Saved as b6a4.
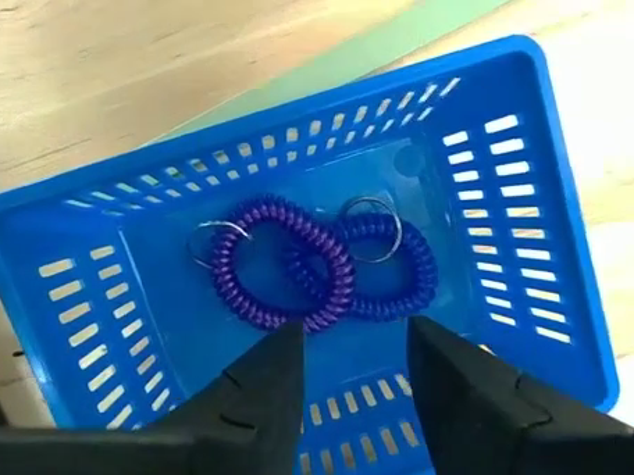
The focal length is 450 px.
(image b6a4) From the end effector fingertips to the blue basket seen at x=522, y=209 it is 6.8 cm.
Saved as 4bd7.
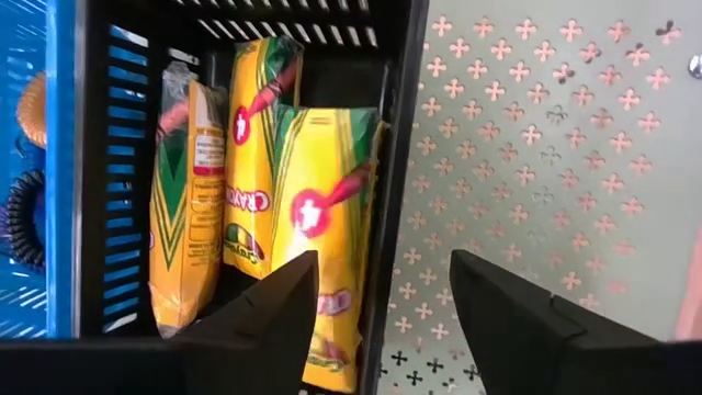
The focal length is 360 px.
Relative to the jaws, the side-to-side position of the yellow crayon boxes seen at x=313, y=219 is 2.3 cm to the left.
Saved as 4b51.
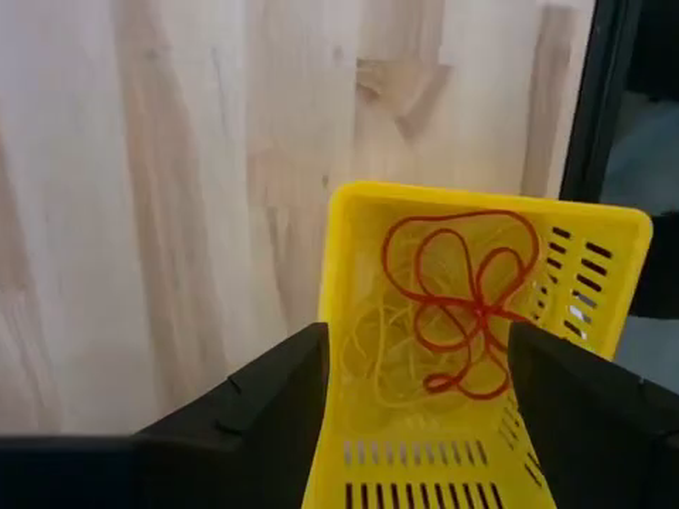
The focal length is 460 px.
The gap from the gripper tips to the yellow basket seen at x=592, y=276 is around 10.7 cm.
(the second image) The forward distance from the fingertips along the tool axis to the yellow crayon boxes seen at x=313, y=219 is 0.8 cm.
